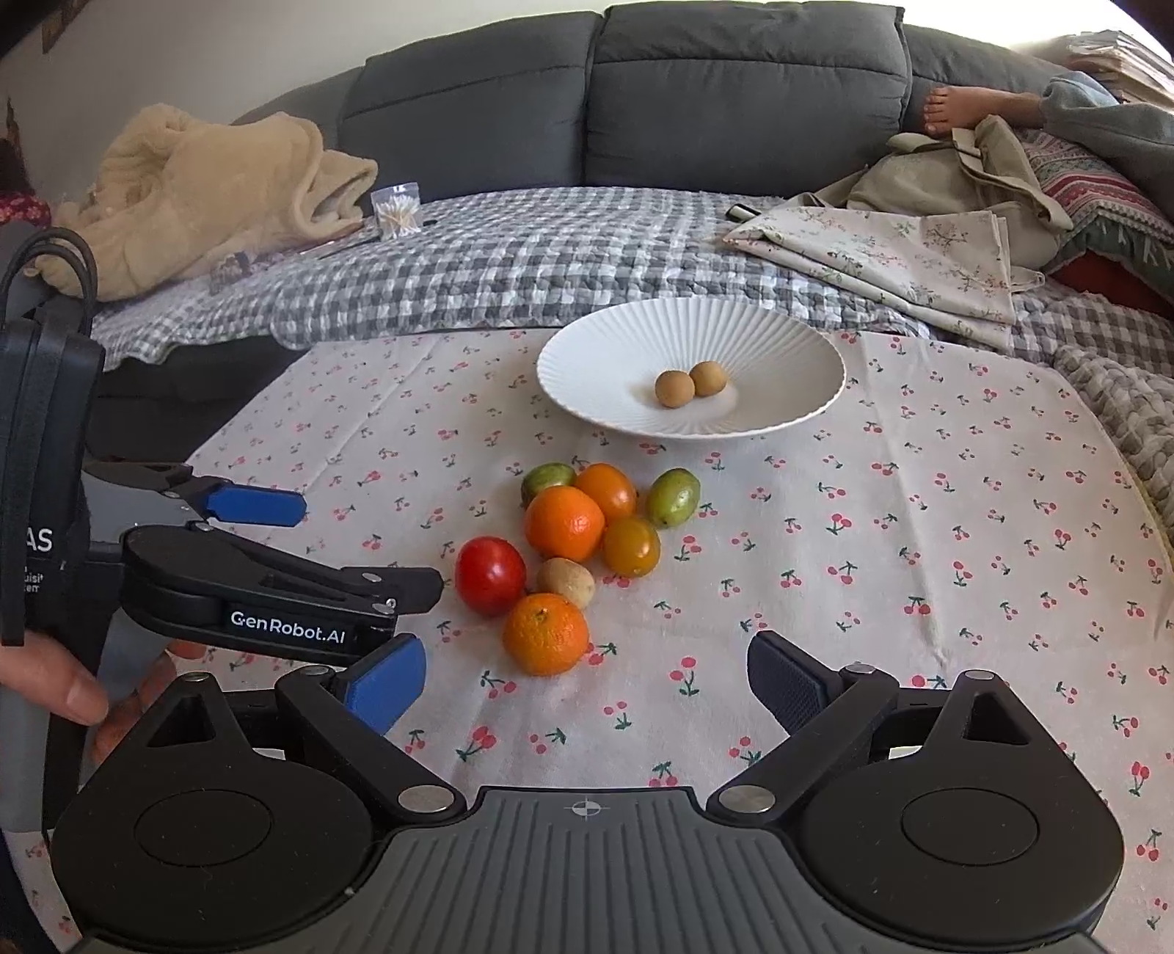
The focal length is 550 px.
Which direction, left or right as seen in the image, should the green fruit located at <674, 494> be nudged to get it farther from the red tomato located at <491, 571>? right
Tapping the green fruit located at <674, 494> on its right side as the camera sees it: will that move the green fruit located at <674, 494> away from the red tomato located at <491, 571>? no
